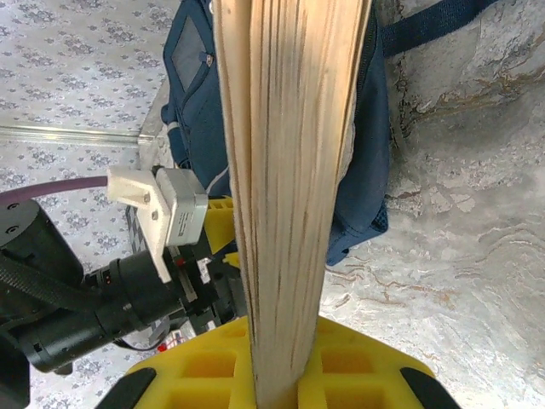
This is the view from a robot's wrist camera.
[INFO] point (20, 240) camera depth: 18.7 cm
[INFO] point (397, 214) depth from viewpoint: 26.8 cm
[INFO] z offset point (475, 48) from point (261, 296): 15.8 cm
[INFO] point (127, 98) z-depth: 81.2 cm
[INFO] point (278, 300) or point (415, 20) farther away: point (415, 20)
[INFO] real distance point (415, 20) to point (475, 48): 5.2 cm
